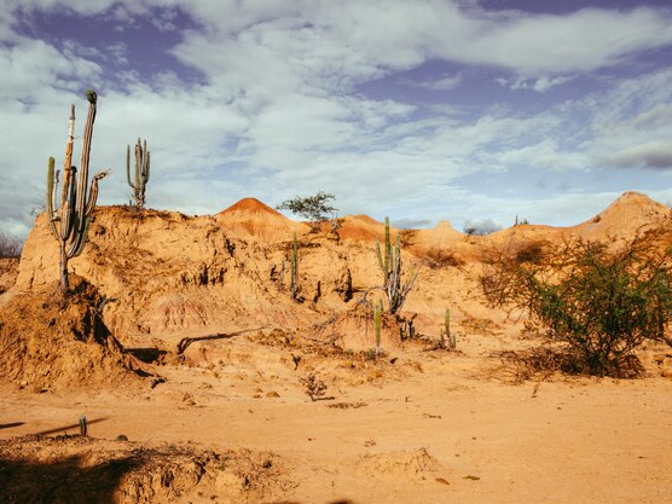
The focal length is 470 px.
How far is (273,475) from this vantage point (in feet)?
19.1

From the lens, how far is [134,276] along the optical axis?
70.0 feet

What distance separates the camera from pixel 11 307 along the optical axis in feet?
37.7

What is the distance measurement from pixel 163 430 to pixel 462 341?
58.1 feet

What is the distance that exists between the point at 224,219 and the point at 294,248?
39.7 m

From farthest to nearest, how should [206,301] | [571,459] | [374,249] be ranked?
1. [374,249]
2. [206,301]
3. [571,459]

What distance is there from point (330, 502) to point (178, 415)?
5.40m

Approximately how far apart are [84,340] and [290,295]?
14663 mm

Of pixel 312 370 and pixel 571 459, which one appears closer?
pixel 571 459

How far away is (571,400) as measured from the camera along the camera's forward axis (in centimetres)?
1030

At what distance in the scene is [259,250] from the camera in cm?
2983

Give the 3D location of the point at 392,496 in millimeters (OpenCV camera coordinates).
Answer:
(653, 2838, 5460)

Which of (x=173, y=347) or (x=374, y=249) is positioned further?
(x=374, y=249)

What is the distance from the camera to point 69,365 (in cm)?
1097

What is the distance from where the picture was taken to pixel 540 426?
837 cm

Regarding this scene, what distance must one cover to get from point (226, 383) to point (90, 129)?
7.94 m

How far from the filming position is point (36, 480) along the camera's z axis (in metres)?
4.96

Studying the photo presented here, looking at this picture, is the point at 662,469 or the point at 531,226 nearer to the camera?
the point at 662,469

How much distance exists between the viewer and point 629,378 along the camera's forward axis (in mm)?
12233

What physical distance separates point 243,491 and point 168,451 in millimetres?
1429

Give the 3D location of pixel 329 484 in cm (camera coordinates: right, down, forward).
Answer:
(-8, 283, 572)

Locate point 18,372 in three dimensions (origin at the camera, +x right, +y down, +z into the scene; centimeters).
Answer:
(-722, 275, 1070)

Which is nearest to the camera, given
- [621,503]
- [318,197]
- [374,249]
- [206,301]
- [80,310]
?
[621,503]
